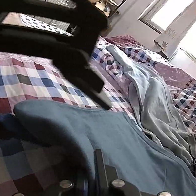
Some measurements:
Operator: In terms of depth, which comes first from the camera: the checked bedsheet @ 14,81 or the spot at 168,181? Reply in plain English.
Robot: It looks like the checked bedsheet @ 14,81 is nearer.
Operator: Between the spot at 156,165 and the pale grey-blue garment @ 158,111, what's closest to the camera? Reply in plain English.
Robot: Pretty sure it's the spot at 156,165.
Operator: What depth would a depth sensor at the camera report for the spot at 25,178? Reply in plain English.
Robot: The camera is 4.4 inches from the spot at 25,178.
